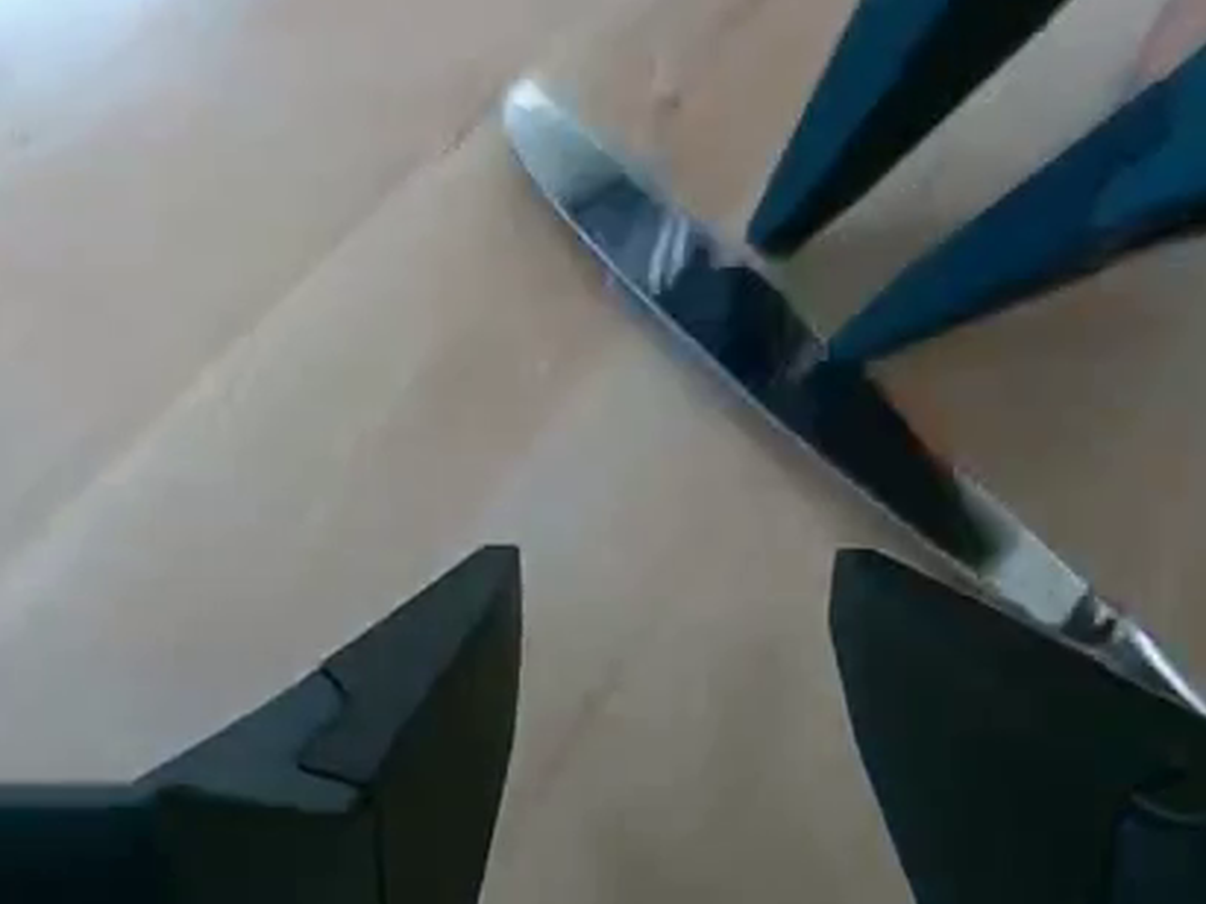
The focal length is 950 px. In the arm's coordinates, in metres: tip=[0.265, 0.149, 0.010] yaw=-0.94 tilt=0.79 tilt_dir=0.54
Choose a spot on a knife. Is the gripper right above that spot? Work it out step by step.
Knife: pixel (685, 274)
Spot straight below the gripper: (639, 645)
Offset right in the image: about 0.009 m
Offset up in the image: about 0.059 m
Image right, in the arm's axes = (cos(yaw), sin(yaw)) = (cos(-0.94), sin(-0.94)) = (0.590, -0.808)
Image up, in the arm's axes = (-sin(yaw), cos(yaw)) = (0.808, 0.590)
Move = offset right * image right + offset up * image up = 0.009 * (0.590, -0.808) + 0.059 * (0.808, 0.590) = (0.053, 0.028) m
New position = tip + move = (0.265, 0.149) + (0.053, 0.028) = (0.318, 0.177) m
Length of the move = sqrt(0.053^2 + 0.028^2) = 0.060 m
Lined up (within 0.02 m)? 0.060 >= 0.02, so no
